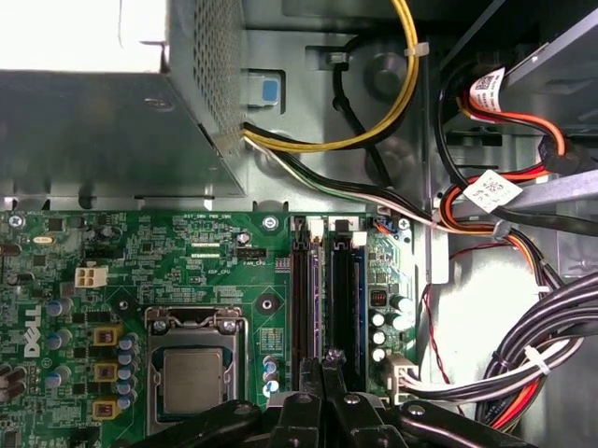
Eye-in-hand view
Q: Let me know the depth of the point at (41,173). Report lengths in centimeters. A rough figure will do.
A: ~14 cm
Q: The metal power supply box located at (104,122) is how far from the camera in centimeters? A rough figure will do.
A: ~8 cm
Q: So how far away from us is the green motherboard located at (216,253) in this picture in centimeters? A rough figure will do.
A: ~20 cm
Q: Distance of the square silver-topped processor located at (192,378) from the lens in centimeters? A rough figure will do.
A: ~19 cm
